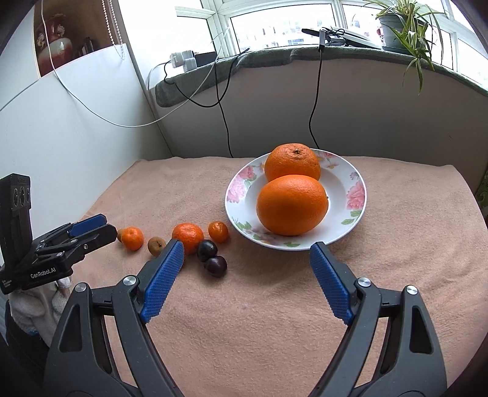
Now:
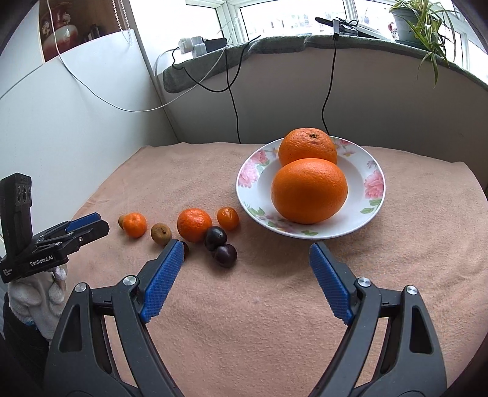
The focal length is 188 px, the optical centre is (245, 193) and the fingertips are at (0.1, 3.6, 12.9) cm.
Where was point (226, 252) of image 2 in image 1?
[217, 263]
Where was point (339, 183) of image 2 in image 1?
[319, 198]
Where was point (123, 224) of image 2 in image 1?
[121, 238]
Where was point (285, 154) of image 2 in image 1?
[270, 170]
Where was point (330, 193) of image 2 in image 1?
[309, 208]
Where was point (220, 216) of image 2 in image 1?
[211, 230]
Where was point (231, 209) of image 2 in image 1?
[221, 223]
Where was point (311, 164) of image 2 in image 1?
[292, 181]
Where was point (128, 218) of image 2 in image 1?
[126, 232]
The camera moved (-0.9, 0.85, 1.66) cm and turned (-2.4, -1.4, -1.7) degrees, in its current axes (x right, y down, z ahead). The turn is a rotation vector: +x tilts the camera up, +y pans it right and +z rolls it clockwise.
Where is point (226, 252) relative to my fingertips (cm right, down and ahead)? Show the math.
In image 1: (217, 263)
Lens distortion: small
Without the rotation = (217, 263) rotated by (2.4, 1.4, 1.7) degrees = (220, 253)
Shift in x = 220 - 226 = -6 px, too small to triangulate
Depth by eye: about 17.3 cm
Right of the camera: about -1.8 cm
Down from the camera: about 5.7 cm
From the fingertips = (right, down, depth) - fingertips = (-1.8, 5.7, 17.3) - (0.1, 3.6, 12.9) = (-1.9, 2.1, 4.4) cm
Between the fingers? no
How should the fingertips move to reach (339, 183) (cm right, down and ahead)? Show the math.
In image 1: (319, 198)
Lens distortion: too large to triangulate
Depth by eye: about 15.1 cm
Right of the camera: about 8.3 cm
Down from the camera: about -0.9 cm
From the fingertips = (right, down, depth) - fingertips = (8.3, -0.9, 15.1) - (0.1, 3.6, 12.9) = (8.2, -4.5, 2.2) cm
Between the fingers? no
